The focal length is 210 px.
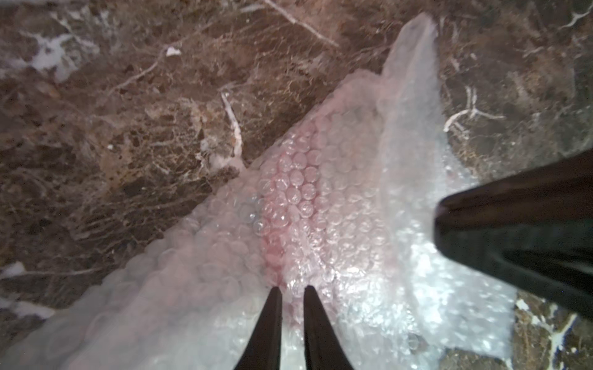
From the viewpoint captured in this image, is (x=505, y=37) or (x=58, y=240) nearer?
(x=58, y=240)

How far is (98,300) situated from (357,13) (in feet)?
0.884

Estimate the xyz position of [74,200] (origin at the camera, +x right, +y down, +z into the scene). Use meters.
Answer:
(-0.119, 0.011, 0.114)

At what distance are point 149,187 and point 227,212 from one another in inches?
1.87

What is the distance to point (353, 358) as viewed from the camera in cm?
12.7

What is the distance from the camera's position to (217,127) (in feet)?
0.462

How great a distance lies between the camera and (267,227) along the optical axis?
0.131 m

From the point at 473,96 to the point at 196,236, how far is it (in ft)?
0.931

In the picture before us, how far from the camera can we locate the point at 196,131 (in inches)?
5.38

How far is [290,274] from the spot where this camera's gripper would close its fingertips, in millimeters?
34

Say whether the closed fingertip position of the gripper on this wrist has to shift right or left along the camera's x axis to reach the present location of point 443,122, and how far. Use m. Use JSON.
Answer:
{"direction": "right", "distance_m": 0.144}

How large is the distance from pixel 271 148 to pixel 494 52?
0.932ft

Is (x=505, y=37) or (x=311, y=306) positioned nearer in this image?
(x=311, y=306)

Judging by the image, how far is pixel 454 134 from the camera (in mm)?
199

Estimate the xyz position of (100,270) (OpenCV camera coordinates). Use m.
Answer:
(-0.103, 0.046, 0.113)

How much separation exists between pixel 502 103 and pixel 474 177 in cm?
9.8

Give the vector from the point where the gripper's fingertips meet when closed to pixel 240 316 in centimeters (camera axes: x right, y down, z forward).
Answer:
(-3.0, 2.4, 2.4)

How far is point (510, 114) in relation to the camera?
0.744 feet

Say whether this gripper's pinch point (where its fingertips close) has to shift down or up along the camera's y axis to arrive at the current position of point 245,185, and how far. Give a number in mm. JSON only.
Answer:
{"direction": "up", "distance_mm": 47}

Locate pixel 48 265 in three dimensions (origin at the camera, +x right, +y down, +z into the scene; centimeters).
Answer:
(-12.6, 4.2, 10.7)

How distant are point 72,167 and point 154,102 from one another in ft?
0.182

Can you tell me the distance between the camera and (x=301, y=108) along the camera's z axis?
159mm

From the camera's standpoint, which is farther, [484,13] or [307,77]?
[484,13]

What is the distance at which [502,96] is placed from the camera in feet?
0.744

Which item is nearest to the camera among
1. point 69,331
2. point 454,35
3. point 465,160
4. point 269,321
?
point 269,321

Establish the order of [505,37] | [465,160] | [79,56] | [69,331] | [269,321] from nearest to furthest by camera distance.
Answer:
[269,321]
[69,331]
[79,56]
[465,160]
[505,37]

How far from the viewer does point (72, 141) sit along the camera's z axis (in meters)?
0.118
